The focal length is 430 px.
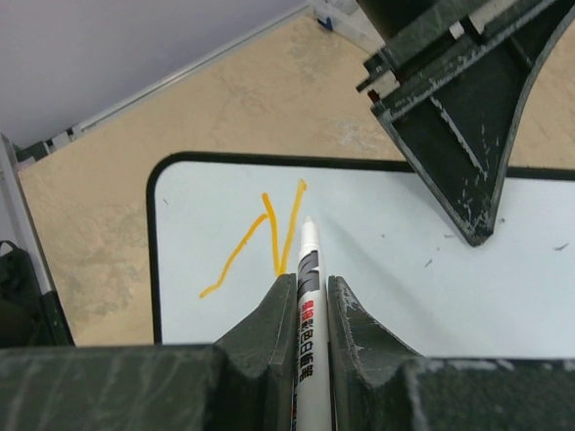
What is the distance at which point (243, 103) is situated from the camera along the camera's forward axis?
54.1 centimetres

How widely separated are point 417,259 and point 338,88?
1.170ft

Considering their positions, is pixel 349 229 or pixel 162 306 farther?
pixel 162 306

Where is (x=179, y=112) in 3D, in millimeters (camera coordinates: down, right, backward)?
(-132, -136, -554)

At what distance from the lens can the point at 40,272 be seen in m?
0.475

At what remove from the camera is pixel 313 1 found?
56.4cm

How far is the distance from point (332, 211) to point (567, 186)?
114 mm

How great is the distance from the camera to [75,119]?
62.2 cm

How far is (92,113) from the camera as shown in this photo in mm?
627

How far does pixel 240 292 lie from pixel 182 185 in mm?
68

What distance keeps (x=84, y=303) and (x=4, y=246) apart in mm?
132

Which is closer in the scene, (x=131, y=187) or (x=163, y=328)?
(x=163, y=328)

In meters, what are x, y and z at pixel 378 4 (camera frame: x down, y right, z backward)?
(-0.088, 0.038, -0.174)

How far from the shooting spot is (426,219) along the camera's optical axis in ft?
0.693

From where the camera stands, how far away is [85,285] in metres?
0.459

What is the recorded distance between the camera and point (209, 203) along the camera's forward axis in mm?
239
